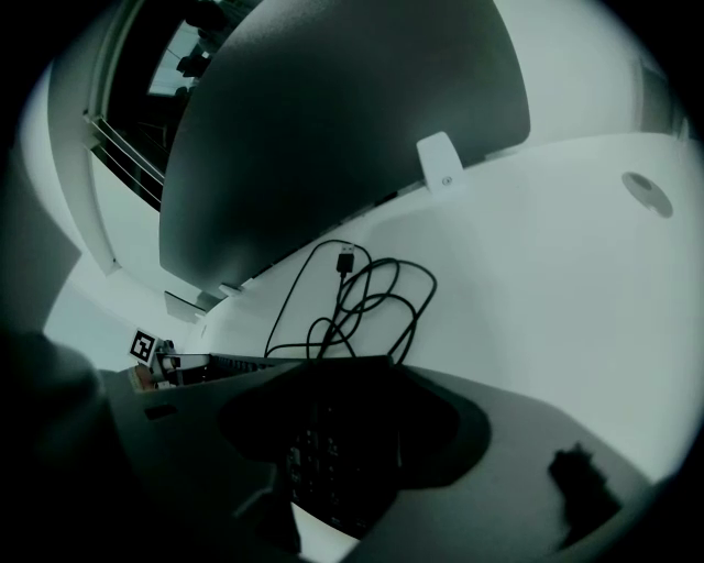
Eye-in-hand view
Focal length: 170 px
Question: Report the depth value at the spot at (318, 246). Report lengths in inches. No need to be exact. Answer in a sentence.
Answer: I'd estimate 10 in.

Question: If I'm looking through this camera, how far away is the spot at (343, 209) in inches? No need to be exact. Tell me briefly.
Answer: Depth: 8 in.

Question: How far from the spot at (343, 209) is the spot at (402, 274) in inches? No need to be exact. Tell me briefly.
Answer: Close to 5 in.

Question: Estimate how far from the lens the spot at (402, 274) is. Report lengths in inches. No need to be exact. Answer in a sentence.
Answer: Its depth is about 6 in.

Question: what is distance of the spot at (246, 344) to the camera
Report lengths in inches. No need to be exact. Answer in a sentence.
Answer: I'd estimate 10 in.

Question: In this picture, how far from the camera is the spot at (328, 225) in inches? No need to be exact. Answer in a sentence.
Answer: The spot at (328, 225) sits about 9 in away.

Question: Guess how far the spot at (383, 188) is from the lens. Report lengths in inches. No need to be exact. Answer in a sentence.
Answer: It's 7 in away.

